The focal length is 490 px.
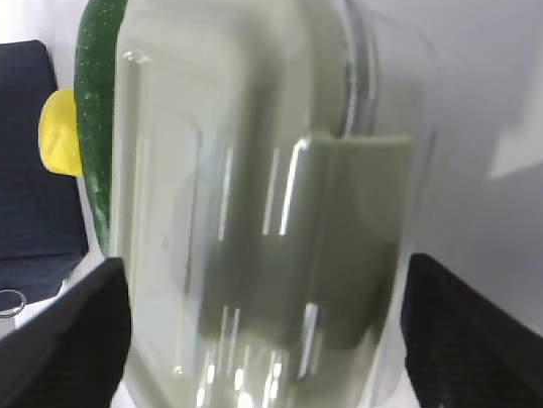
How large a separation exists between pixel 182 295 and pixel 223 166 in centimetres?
4.2

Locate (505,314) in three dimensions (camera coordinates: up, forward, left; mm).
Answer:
(-20, 91, -42)

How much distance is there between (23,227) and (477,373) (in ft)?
1.253

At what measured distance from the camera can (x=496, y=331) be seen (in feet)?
0.280

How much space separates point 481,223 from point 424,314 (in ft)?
0.108

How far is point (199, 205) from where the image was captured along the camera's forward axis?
4.41 inches

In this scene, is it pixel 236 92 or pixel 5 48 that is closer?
pixel 236 92

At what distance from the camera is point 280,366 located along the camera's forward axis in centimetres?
10.2

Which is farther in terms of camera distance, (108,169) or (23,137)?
(23,137)

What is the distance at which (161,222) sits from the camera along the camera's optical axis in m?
0.133

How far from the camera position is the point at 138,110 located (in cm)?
13.8

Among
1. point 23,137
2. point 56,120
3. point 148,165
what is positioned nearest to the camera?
point 148,165

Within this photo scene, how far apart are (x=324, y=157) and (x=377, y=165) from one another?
12mm

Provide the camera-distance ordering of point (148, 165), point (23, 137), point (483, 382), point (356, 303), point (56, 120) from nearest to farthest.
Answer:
point (483, 382) → point (356, 303) → point (148, 165) → point (56, 120) → point (23, 137)

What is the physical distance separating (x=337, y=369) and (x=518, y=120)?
68 millimetres

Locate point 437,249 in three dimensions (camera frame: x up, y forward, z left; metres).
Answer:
(-0.012, 0.135, -0.045)

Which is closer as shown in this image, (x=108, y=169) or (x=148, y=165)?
(x=148, y=165)

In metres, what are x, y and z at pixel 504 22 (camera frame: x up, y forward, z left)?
(0.041, 0.112, -0.053)

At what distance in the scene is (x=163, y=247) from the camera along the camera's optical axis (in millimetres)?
134

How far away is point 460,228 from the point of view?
129mm

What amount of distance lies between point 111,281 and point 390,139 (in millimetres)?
64

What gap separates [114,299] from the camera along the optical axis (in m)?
0.108

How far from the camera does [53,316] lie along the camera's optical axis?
0.089 meters
